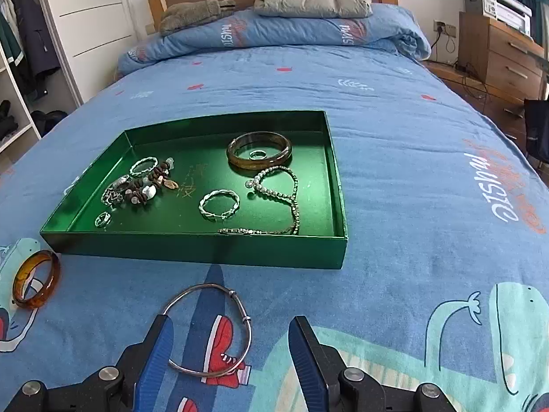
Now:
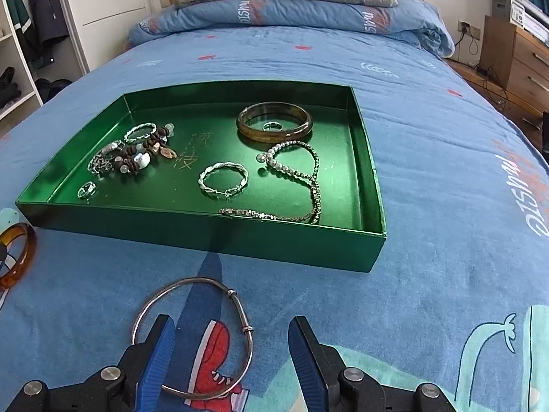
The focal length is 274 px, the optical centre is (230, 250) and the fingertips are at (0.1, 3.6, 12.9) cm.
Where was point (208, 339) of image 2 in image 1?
[216, 330]
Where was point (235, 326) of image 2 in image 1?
[237, 318]
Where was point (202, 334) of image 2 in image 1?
[211, 327]
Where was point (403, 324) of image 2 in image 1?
[371, 307]
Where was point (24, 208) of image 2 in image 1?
[47, 237]
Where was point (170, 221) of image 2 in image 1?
[177, 242]
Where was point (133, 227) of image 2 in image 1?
[149, 248]
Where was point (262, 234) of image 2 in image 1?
[253, 246]
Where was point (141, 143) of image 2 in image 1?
[147, 177]
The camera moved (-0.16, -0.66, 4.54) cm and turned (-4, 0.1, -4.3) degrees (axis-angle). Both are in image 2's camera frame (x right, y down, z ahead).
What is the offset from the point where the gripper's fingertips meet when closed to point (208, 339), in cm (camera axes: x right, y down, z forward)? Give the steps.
In image 1: (216, 330)
Lens distortion: small
Corrected for the turn = (216, 330) rotated by (4, -0.1, 4.3) degrees = (211, 308)
Disparity in y = 308 - 339 = -31 px
Pixels from centre = 308 - 250 = 58 px
Depth = (focal length * move down - pixels from centre * move ahead) / disparity = (274 * (-0.66) - 58 * 4.54) / (-31) = (-180.84 - 263.32) / (-31) = -444.16 / (-31) = 14.3 cm
Right of the camera: about -1.2 cm
Down from the camera: about 4.9 cm
From the fingertips = (right, down, depth) - fingertips = (-1.2, 4.9, 14.3) - (0.1, 3.6, 12.9) = (-1.3, 1.3, 1.4) cm
If I closed now, would that point be between the fingertips? maybe
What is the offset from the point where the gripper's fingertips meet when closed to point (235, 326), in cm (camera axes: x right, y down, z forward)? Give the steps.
In image 1: (237, 318)
Lens distortion: small
Corrected for the turn = (237, 318) rotated by (4, -0.1, 4.3) degrees = (232, 298)
Disparity in y = 298 - 326 = -28 px
Pixels from centre = 298 - 250 = 48 px
Depth = (focal length * move down - pixels from centre * move ahead) / disparity = (274 * (-0.66) - 48 * 4.54) / (-28) = (-180.84 - 217.92) / (-28) = -398.76 / (-28) = 14.2 cm
Right of the camera: about 0.3 cm
Down from the camera: about 4.1 cm
From the fingertips = (right, down, depth) - fingertips = (0.3, 4.1, 14.2) - (0.1, 3.6, 12.9) = (0.2, 0.5, 1.3) cm
If I closed now, would that point be between the fingertips? maybe
